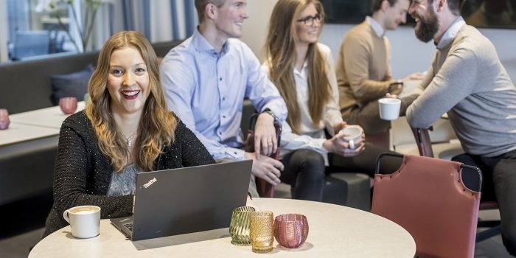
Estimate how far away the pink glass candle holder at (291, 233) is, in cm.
202.0
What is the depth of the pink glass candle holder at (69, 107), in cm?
405.1
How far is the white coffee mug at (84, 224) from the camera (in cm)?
209.4
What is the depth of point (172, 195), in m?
2.092
